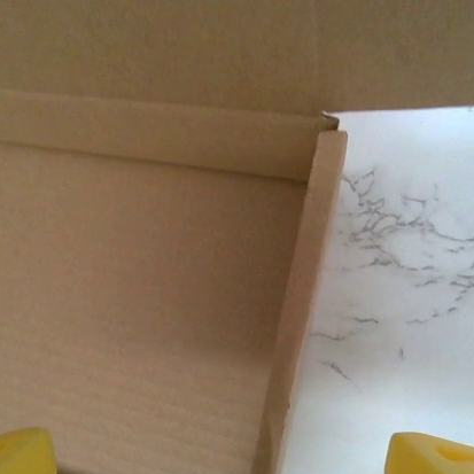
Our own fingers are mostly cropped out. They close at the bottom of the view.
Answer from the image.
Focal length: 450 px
[INFO] left/right shift for the box at <94, 184>: 6 centimeters left
[INFO] the box at <94, 184> ahead of fingertips along the gripper's pointing direction: 14 centimeters
